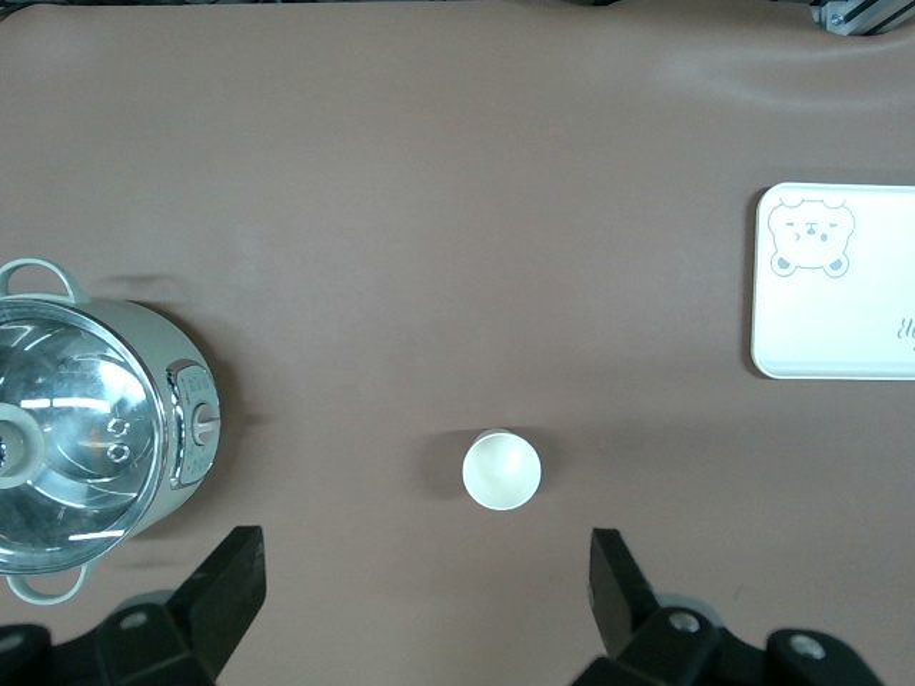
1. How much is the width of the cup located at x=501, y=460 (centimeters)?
7.7 cm.
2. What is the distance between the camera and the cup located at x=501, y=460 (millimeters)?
566 mm.
